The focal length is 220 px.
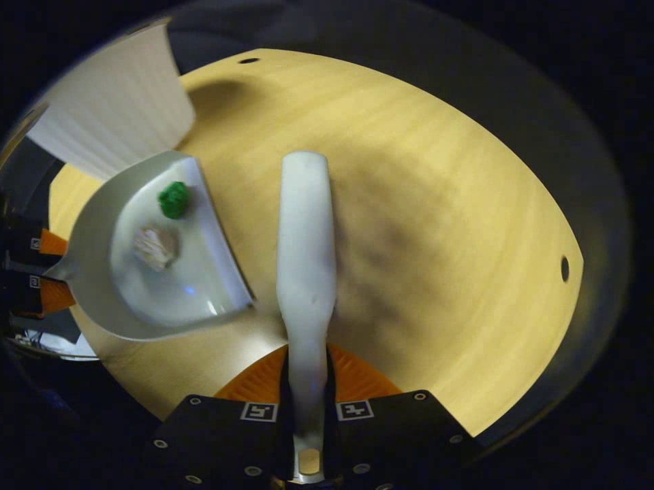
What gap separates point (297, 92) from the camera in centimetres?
22.8

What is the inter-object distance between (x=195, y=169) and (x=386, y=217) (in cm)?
19.8

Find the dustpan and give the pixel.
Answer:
[94, 271]

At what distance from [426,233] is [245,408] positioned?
0.194 m

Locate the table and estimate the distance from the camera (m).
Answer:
(441,237), 0.184 m

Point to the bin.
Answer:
[120, 108]

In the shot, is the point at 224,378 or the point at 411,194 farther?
the point at 411,194

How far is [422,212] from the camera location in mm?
190

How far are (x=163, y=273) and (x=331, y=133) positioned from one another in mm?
235

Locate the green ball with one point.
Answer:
(174, 199)

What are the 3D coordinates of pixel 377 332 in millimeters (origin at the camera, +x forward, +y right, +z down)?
(161, 43, 79)

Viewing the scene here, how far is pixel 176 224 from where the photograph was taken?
17.1cm

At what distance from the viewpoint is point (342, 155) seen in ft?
0.655

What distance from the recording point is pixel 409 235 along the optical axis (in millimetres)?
183

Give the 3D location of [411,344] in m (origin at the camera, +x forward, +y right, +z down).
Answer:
(0.159, 0.076, 0.095)

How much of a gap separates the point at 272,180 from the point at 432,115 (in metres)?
0.251

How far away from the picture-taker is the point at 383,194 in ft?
0.627

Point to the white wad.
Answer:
(156, 246)

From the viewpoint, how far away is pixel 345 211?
0.607ft

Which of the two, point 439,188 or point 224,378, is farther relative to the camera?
point 439,188

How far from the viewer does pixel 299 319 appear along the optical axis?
99 millimetres
